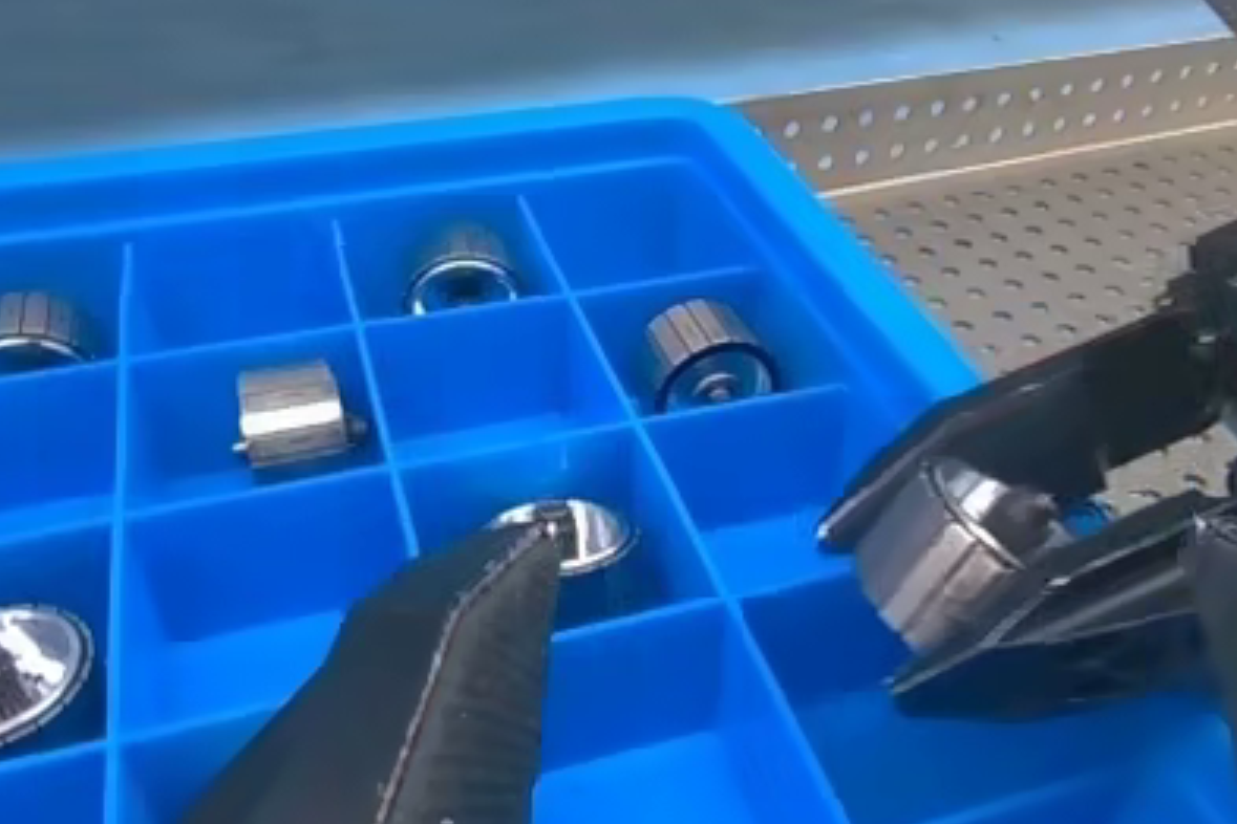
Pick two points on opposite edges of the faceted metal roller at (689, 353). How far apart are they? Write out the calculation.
Actual span ≈ 2.8 cm
Endpoints: (645, 361), (760, 342)
Span in pixels = √((760 - 645)² + (361 - 342)²) = 117 px
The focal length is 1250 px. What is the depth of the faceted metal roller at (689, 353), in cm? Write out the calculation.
Depth = focal length × actual span / span in pixels = 1250 × 2.8 / 117 = 29.9 cm
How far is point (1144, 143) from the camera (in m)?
0.498
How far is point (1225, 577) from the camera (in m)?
0.103
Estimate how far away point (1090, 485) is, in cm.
21.8
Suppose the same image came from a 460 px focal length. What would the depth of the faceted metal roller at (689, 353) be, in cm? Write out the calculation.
Depth = focal length × actual span / span in pixels = 460 × 2.8 / 117 = 11.0 cm
